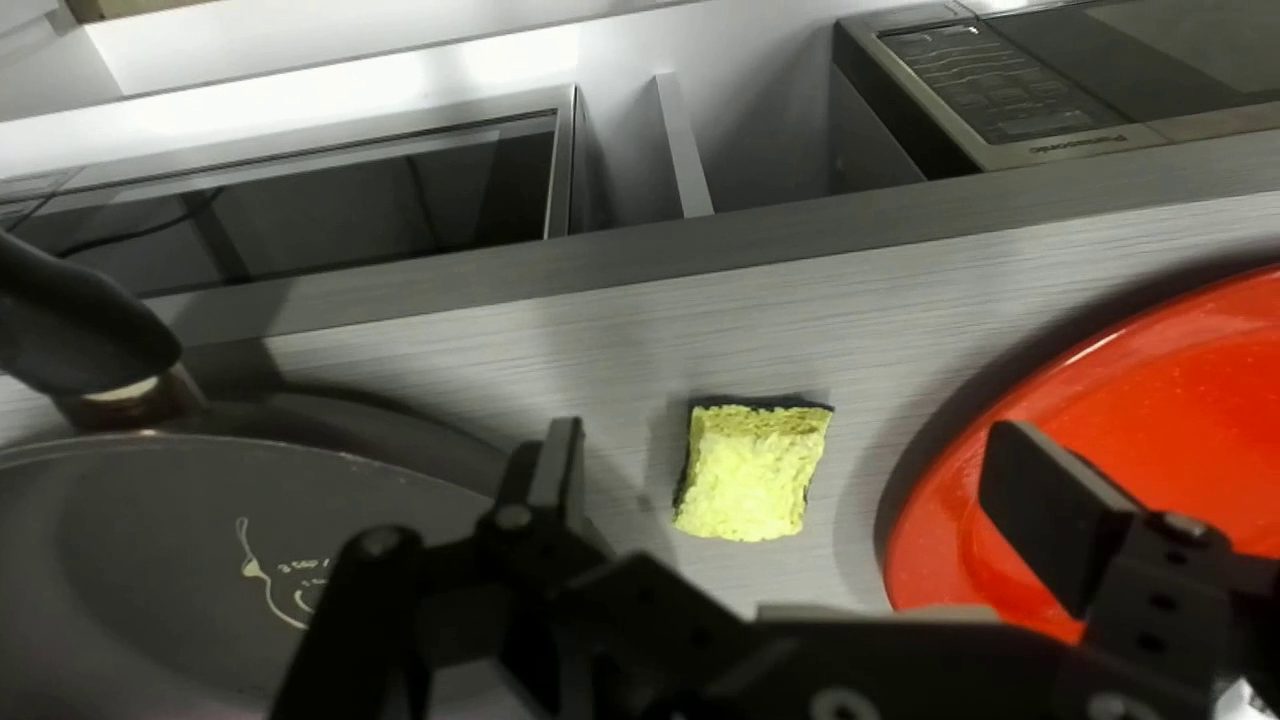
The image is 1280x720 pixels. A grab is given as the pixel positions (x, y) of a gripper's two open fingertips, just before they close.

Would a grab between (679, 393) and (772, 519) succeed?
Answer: Yes

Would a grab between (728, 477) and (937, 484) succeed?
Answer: No

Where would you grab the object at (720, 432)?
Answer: [[656, 453], [833, 459]]

